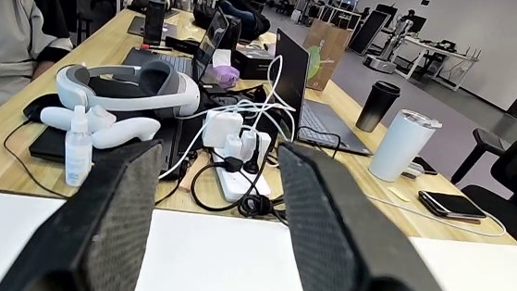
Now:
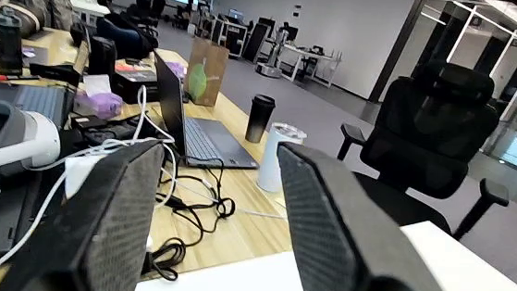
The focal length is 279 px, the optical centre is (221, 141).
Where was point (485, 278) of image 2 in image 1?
out of view
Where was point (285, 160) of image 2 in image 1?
on the gripper
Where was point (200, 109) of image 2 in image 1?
[308, 92]
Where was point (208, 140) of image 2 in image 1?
[317, 120]
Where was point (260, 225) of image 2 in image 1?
hidden
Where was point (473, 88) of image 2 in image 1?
out of view
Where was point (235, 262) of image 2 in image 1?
hidden
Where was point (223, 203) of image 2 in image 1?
hidden
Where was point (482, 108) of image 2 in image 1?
out of view
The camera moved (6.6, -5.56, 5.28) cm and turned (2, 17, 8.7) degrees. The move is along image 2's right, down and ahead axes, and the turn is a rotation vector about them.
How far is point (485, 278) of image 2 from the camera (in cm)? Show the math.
Match in image 1: out of view, so can't triangulate
Estimated depth ≈ 64.4 cm
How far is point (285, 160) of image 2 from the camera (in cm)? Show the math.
Match in image 1: it moves with the camera, so can't triangulate
Estimated depth ≈ 9.2 cm
